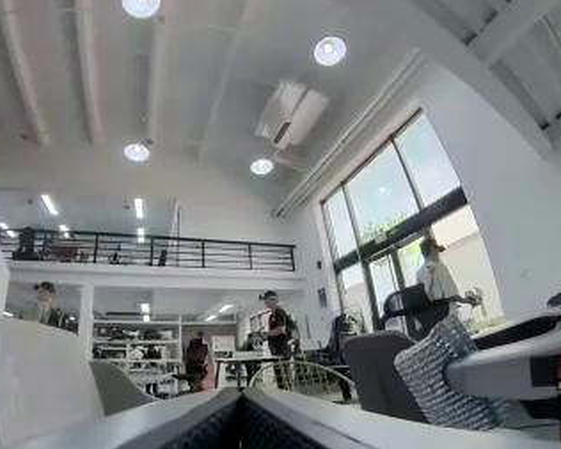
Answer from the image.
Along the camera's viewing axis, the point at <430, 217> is 402.3 centimeters out.
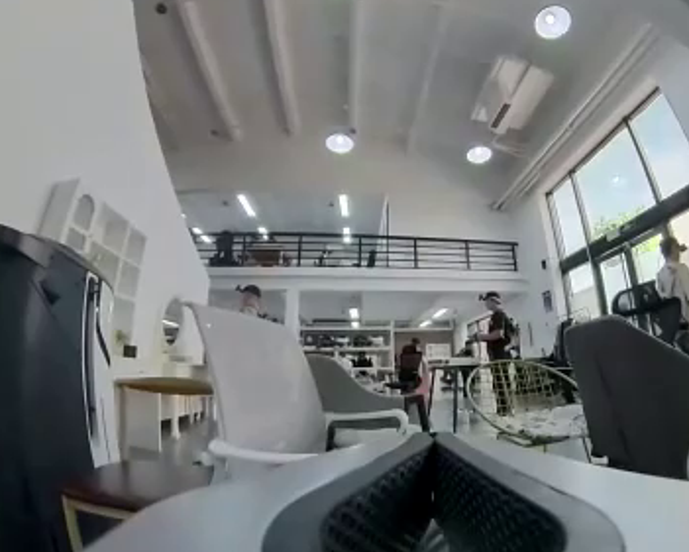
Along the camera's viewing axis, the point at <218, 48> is 454.2 centimeters out.
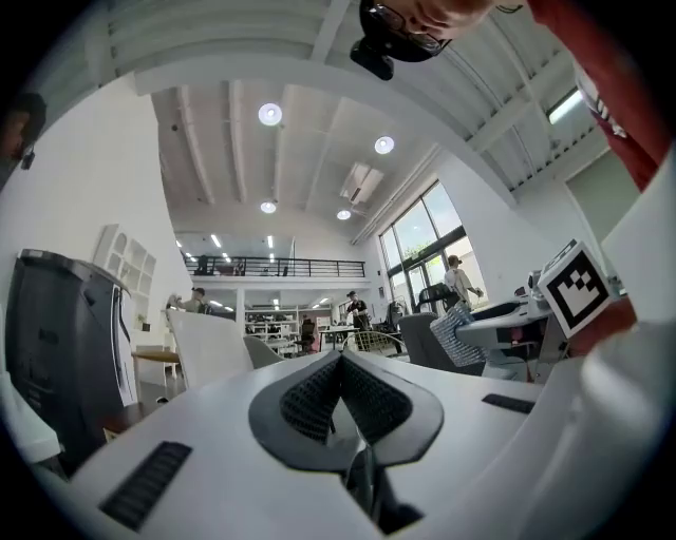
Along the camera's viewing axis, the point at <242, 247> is 555.8 centimeters out.
